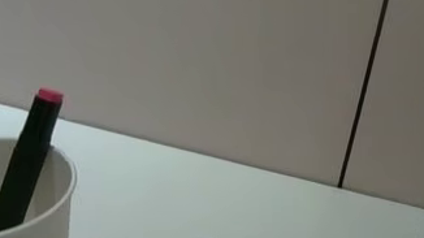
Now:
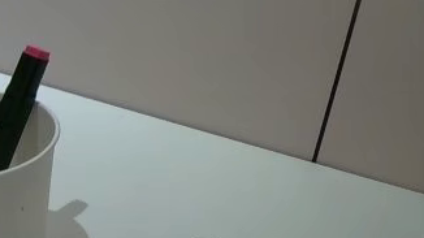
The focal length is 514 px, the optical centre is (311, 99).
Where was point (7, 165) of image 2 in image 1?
[21, 220]
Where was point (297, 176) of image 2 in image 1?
[320, 201]
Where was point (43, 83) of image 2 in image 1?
[61, 120]
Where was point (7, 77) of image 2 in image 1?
[21, 117]
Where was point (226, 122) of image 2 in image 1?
[248, 150]
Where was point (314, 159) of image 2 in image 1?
[339, 184]
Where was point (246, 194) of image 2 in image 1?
[271, 226]
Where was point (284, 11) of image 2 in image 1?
[302, 34]
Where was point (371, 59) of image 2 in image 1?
[396, 80]
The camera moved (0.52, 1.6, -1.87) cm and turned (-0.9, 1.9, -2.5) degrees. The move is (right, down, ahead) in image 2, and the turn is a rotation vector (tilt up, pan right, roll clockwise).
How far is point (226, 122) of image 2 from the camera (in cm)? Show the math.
Same point in image 1: (248, 150)
Lens distortion: small
Corrected for the turn = (248, 150) rotated by (0.9, -1.9, 2.5) degrees = (229, 139)
Disparity in y = 139 - 122 = 17 px
Pixels from centre = 139 - 99 = 40 px
Depth = (focal length × move down - pixels from centre × move ahead) / disparity = (514 × 1.6 - 40 × (-1.87)) / 17 = (822.4 - (-74.8)) / 17 = 897.2 / 17 = 52.8 cm
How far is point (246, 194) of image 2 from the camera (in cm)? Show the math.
Same point in image 1: (271, 226)
Lens distortion: small
Corrected for the turn = (271, 226) rotated by (0.9, -1.9, 2.5) degrees = (249, 216)
Disparity in y = 216 - 194 = 22 px
Pixels from centre = 216 - 99 = 117 px
Depth = (focal length × move down - pixels from centre × move ahead) / disparity = (514 × 1.6 - 117 × (-1.87)) / 22 = (822.4 - (-218.79)) / 22 = 1041.19 / 22 = 47.3 cm
